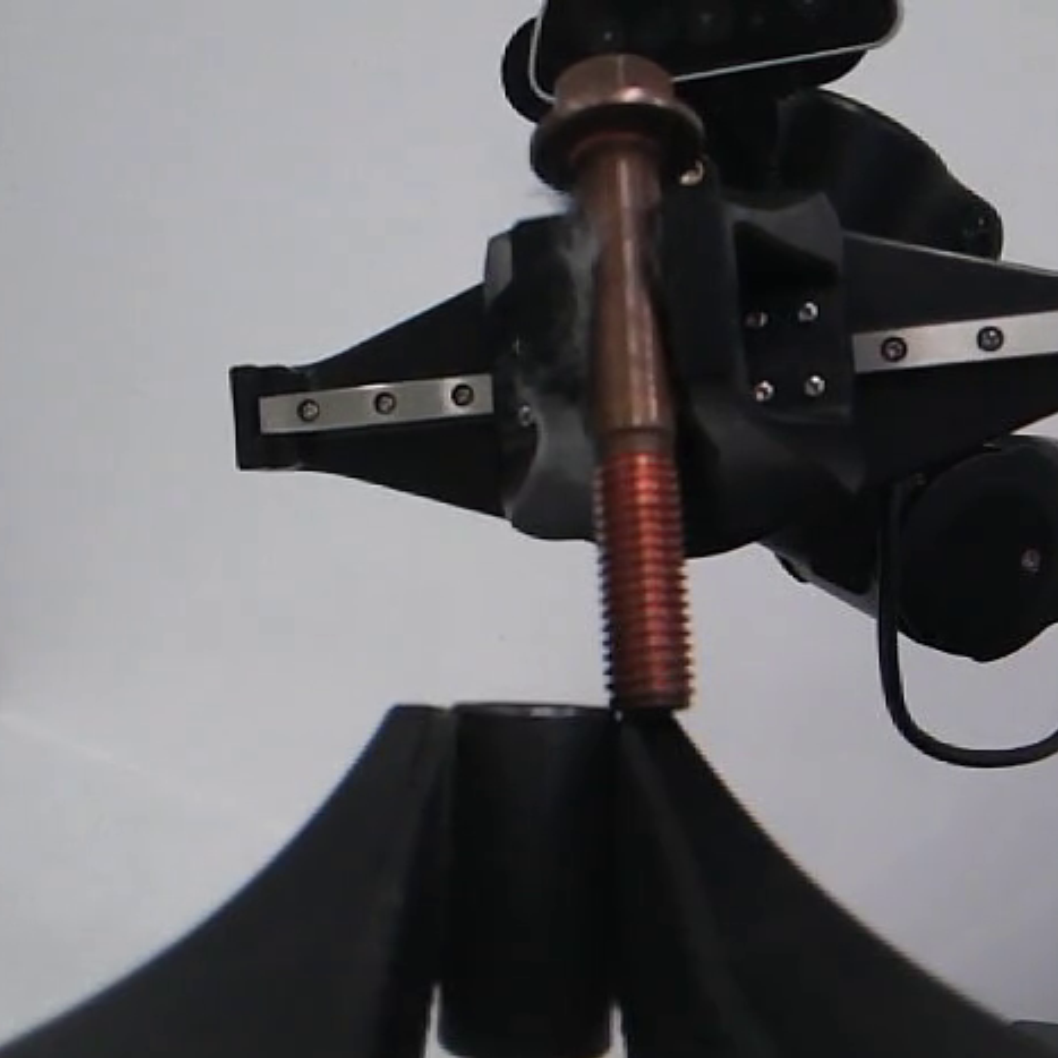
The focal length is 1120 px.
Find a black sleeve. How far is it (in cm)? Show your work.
Position in the image: (529, 871)
Endpoints: (449, 885), (612, 889)
Size in pixels = √((612 - 449)² + (889 - 885)²) = 163 px
Physical size ≈ 1.5 cm
Distance from the camera = focal length · physical size / size in pixels = 1120 · 1.5 / 163 = 10.3 cm
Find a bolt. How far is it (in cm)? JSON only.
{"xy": [630, 454], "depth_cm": 12.2}
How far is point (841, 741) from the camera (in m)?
0.67
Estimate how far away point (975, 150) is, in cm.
58.6
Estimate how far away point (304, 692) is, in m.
0.76
